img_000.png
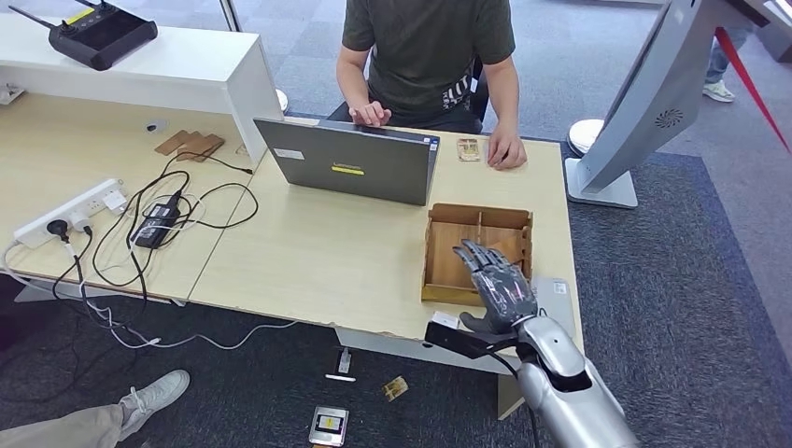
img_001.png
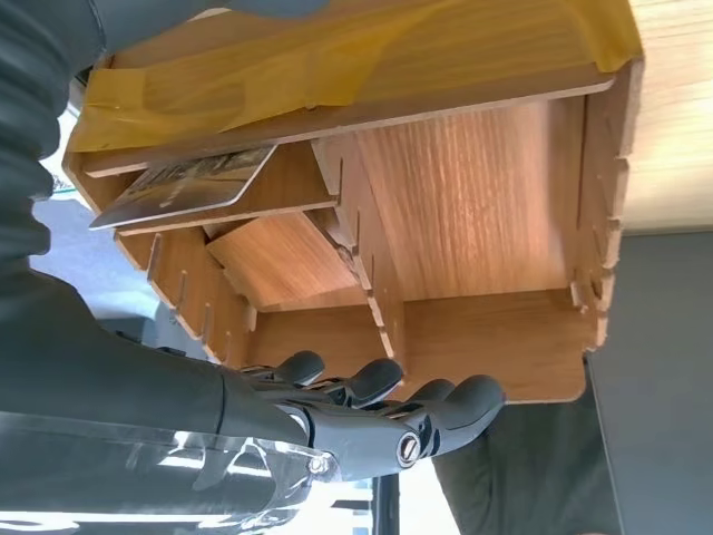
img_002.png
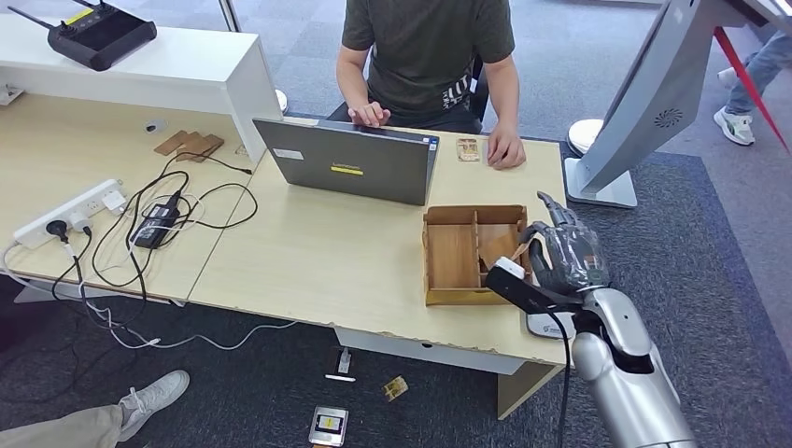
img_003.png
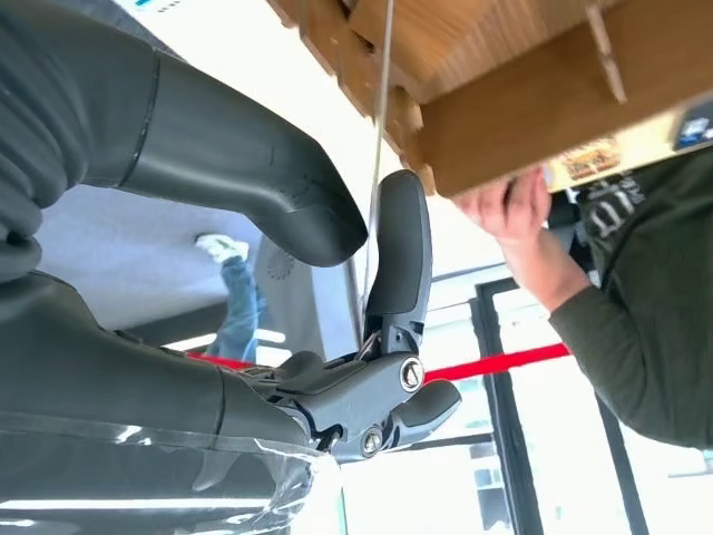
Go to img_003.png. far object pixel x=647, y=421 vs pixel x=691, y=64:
Pixel x=647, y=421.
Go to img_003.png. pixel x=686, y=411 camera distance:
0.64 m.
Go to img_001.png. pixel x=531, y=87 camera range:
0.14 m.
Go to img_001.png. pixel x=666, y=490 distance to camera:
0.24 m.
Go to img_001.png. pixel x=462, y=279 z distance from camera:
0.25 m.
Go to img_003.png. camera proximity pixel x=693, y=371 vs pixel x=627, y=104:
Pixel x=627, y=104.
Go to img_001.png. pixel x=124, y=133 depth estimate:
0.18 m.
